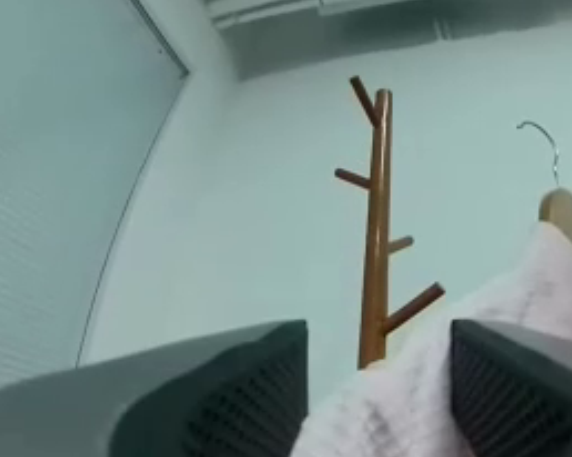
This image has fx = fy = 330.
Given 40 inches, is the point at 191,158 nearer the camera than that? no
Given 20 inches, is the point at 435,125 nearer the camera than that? no
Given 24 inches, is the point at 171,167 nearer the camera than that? no
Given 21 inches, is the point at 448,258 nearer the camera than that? no
